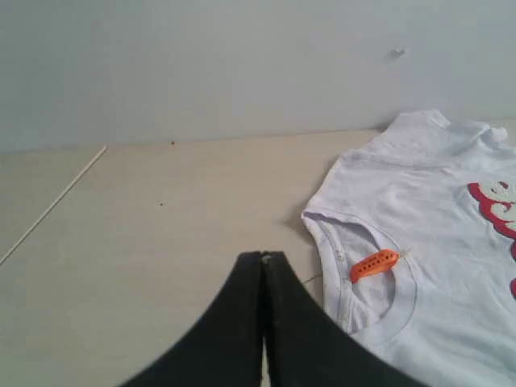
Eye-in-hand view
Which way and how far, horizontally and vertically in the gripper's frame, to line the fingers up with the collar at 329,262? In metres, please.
Right 0.073 metres and down 0.156 metres.
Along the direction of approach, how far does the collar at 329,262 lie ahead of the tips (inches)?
Approximately 9.9 inches.
